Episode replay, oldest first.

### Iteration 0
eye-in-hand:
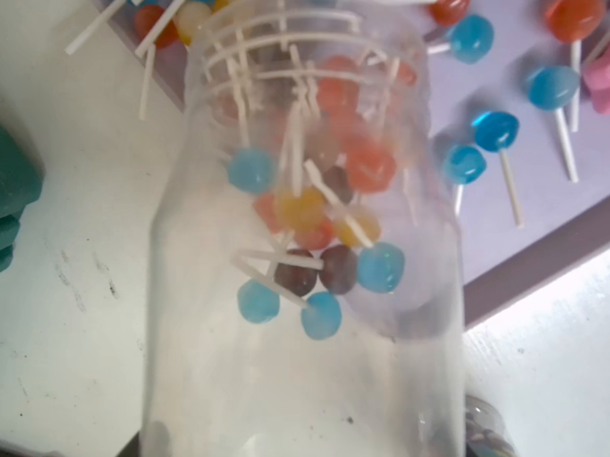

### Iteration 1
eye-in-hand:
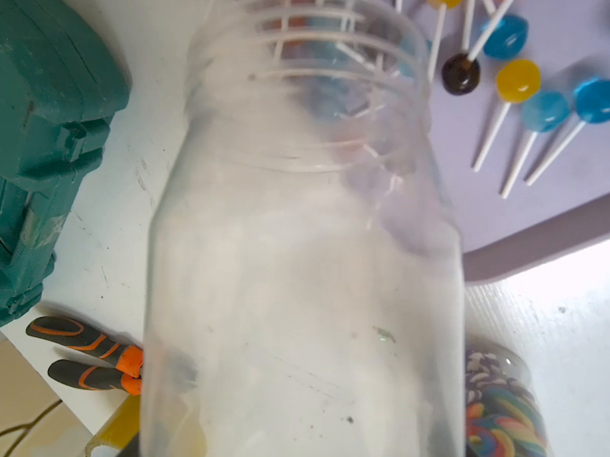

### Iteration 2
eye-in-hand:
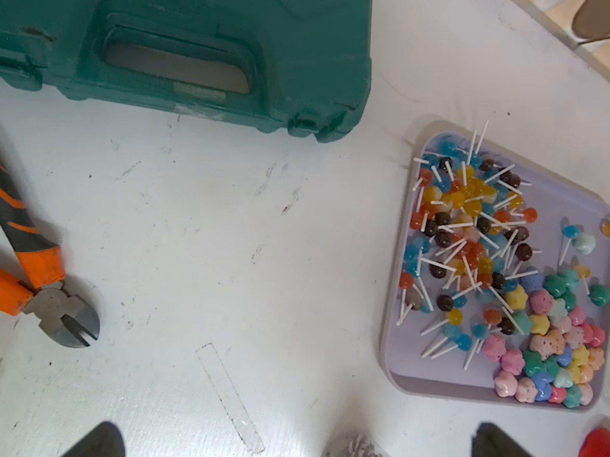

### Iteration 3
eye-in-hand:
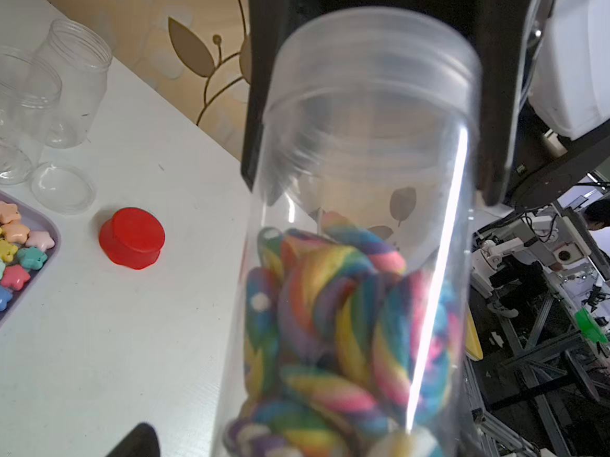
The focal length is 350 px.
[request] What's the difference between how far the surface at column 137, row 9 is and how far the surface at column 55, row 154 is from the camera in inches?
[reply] 8.6 inches more distance.
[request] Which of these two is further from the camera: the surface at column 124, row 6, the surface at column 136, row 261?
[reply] The more distant is the surface at column 124, row 6.
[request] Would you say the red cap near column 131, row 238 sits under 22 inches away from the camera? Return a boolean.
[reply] True
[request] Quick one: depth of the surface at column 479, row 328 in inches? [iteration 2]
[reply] Somewhere near 13.1 inches.
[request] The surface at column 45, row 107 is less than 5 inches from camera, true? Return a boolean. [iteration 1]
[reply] False
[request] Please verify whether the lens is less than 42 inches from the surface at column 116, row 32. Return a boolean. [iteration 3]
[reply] True
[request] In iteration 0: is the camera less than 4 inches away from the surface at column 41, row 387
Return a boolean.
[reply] False
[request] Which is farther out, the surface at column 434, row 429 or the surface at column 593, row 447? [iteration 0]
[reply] Looks like the surface at column 593, row 447.
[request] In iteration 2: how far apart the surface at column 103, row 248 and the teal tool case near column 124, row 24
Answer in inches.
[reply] About 4.9 inches.
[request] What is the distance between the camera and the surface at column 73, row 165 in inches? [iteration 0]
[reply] Roughly 6.7 inches from the viewpoint.
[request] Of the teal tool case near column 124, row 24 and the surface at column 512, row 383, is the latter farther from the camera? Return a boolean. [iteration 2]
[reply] True
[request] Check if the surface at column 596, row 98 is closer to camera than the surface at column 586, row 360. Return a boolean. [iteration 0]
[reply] True
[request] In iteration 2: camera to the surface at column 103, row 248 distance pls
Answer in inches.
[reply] 8.8 inches.
